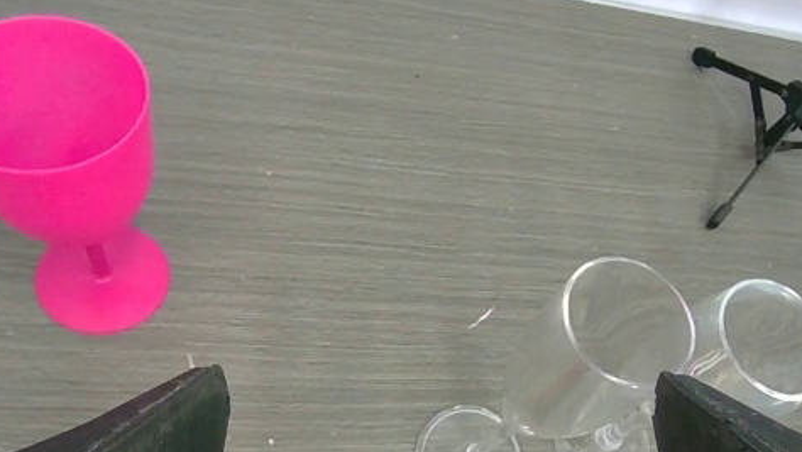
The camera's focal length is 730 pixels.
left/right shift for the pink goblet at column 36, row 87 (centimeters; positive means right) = -18.7
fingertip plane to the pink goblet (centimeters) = 20.7
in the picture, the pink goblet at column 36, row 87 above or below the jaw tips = above
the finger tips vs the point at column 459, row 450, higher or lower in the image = higher
